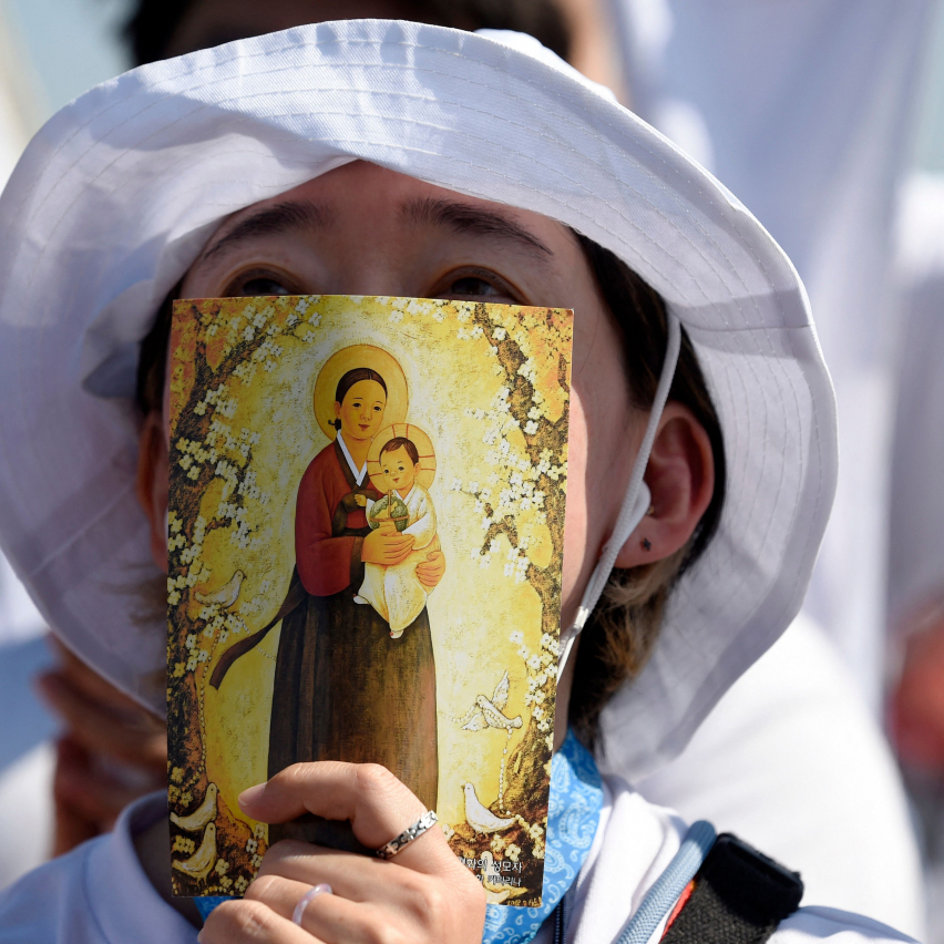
Query: From the image, estimate how long the religious prayer card really is.
A) 14 cm
B) 29 cm
C) 7 cm
Result: A
Query: Looking at the religious prayer card, how wide is it?
A) 103 cm
B) 10 cm
C) 47 cm
D) 22 cm
Result: B
